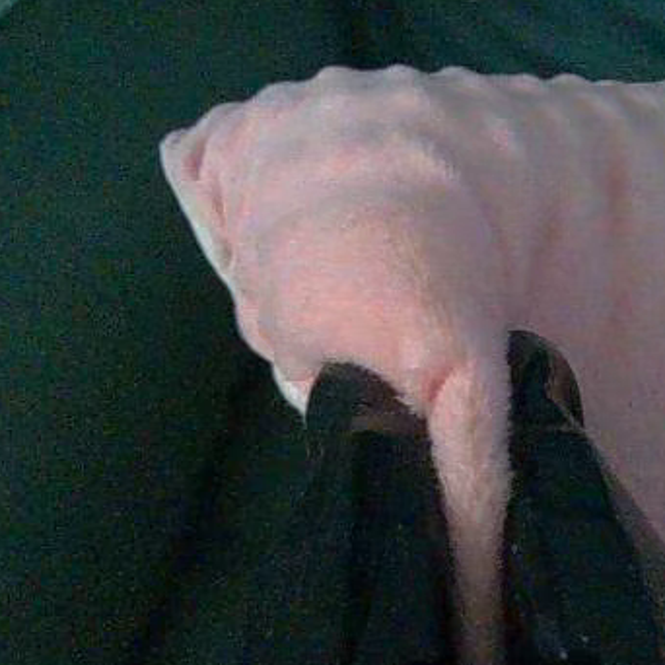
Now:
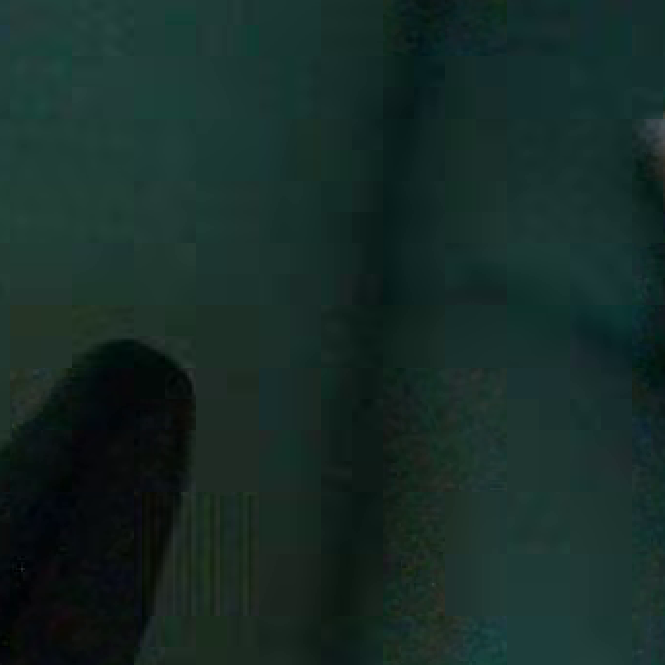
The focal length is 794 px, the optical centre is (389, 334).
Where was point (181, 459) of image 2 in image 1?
on the gripper
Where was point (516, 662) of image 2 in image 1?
out of view
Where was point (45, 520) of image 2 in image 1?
on the gripper
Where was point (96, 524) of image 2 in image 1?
on the gripper
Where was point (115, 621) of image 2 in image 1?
on the gripper
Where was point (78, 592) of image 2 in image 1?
on the gripper
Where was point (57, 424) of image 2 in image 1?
on the gripper
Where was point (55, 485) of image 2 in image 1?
on the gripper
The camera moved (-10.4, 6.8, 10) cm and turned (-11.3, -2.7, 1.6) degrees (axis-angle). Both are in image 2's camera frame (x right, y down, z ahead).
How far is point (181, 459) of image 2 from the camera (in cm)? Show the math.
In image 1: it moves with the camera, so can't triangulate
Estimated depth ≈ 9.8 cm
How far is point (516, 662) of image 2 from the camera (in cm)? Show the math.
In image 1: out of view, so can't triangulate
Estimated depth ≈ 22.9 cm
